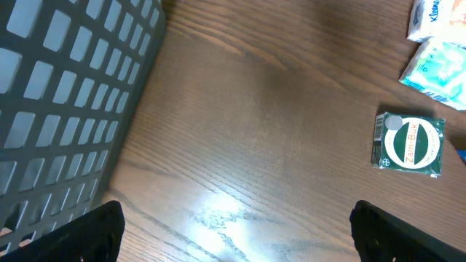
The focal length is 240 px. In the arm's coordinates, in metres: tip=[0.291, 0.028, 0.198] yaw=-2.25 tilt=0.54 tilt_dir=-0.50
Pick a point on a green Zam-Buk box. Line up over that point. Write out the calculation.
Green Zam-Buk box: pixel (408, 135)
Spot straight below the gripper: (250, 170)
Offset right in the picture ≈ 0.174 m
Offset up in the picture ≈ 0.044 m
Picture right, in the arm's axes = (cos(yaw), sin(yaw)) = (cos(-2.25), sin(-2.25)) = (-0.628, -0.778)
Picture up, in the arm's axes = (-sin(yaw), cos(yaw)) = (0.778, -0.628)
Move = offset right × picture right + offset up × picture up = 0.174 × (-0.628, -0.778) + 0.044 × (0.778, -0.628) = (-0.075, -0.163) m
New position = tip + move = (0.291, 0.028) + (-0.075, -0.163) = (0.216, -0.135) m
Length of the move = √((-0.075)² + (-0.163)²) = 0.179 m
Lined up before the move (within 0.02 m)? 0.179 ≥ 0.02, so no
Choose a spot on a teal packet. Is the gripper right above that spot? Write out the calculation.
Teal packet: pixel (434, 75)
Spot straight below the gripper: (250, 170)
Offset right in the picture ≈ 0.199 m
Offset up in the picture ≈ 0.109 m
Picture right, in the arm's axes = (cos(yaw), sin(yaw)) = (cos(-2.25), sin(-2.25)) = (-0.628, -0.778)
Picture up, in the arm's axes = (-sin(yaw), cos(yaw)) = (0.778, -0.628)
Move = offset right × picture right + offset up × picture up = 0.199 × (-0.628, -0.778) + 0.109 × (0.778, -0.628) = (-0.040, -0.223) m
New position = tip + move = (0.291, 0.028) + (-0.040, -0.223) = (0.251, -0.195) m
Length of the move = √((-0.040)² + (-0.223)²) = 0.227 m
Lined up (within 0.02 m)? 0.227 ≥ 0.02, so no
